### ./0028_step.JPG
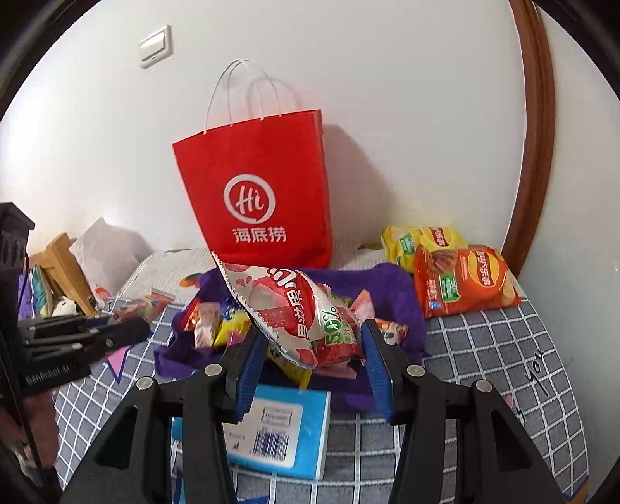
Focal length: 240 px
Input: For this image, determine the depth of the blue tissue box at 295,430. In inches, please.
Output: 6.8 inches
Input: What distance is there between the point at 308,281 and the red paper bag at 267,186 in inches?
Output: 10.0 inches
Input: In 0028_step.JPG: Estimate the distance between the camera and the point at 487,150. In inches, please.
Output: 14.1 inches
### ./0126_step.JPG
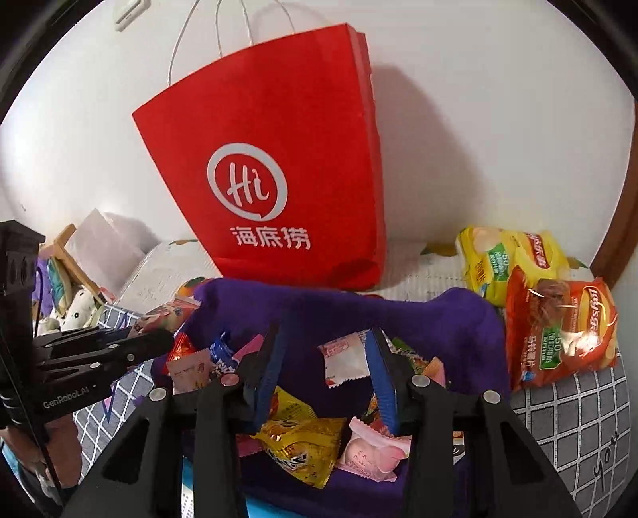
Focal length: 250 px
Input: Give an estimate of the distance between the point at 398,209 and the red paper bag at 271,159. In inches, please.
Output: 8.0 inches
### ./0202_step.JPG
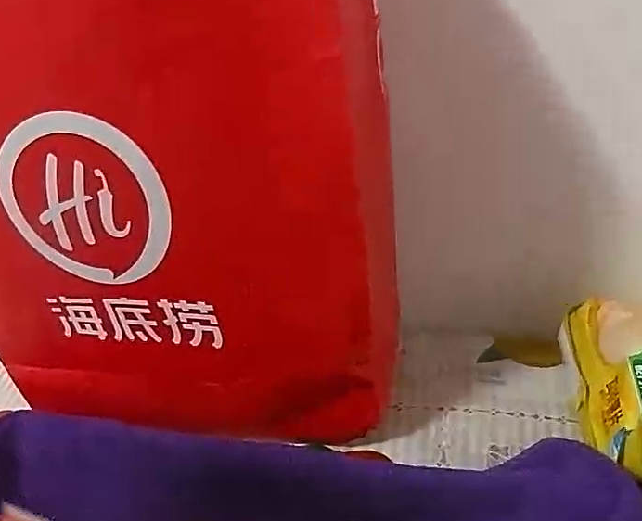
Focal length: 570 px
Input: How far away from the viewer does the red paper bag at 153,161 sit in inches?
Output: 7.9 inches
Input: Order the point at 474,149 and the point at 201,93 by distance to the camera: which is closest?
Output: The point at 201,93
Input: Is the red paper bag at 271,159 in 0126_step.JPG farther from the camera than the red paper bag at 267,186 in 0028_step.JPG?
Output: No
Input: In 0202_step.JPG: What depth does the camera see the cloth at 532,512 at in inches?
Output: 8.3 inches
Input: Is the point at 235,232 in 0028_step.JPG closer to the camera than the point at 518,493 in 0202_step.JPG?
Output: No
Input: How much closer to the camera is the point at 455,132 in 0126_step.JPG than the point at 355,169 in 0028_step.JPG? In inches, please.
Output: 7.7 inches
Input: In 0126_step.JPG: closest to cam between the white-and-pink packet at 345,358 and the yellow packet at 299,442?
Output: The yellow packet
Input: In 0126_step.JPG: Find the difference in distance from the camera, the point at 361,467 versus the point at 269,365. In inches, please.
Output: 2.2 inches
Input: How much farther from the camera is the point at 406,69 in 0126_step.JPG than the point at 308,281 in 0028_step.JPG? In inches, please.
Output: 2.9 inches
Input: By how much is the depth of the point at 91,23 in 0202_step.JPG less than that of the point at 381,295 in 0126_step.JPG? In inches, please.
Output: 4.5 inches
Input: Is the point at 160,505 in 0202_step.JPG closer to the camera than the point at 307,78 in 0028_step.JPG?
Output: Yes
